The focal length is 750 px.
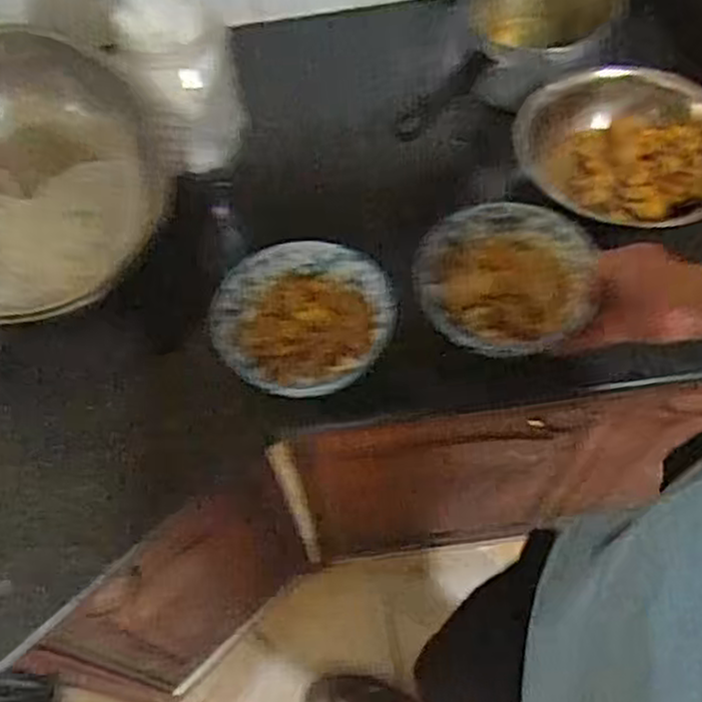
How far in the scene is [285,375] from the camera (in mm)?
720

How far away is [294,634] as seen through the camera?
4.207ft

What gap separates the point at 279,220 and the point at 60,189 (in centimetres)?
27.8

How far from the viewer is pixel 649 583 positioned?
1.121 ft

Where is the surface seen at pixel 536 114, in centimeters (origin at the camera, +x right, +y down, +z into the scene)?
(20.9, -26.8, 88.1)

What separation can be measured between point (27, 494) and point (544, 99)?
714mm

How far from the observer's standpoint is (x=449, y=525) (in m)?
1.216

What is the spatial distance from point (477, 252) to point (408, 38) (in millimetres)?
494

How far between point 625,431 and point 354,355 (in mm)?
425

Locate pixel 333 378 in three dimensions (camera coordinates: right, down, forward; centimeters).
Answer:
(-2.0, 2.9, 71.1)

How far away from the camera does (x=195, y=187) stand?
0.916m

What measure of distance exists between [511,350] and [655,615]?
1.389ft

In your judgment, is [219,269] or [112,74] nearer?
[112,74]

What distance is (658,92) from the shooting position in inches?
34.70

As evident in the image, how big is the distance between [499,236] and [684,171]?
0.239m

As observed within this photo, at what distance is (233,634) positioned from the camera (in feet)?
4.075

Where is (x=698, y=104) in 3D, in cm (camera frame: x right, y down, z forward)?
(38.0, -26.9, 86.1)

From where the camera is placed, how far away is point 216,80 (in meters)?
0.837

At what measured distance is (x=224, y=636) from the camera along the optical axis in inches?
48.71
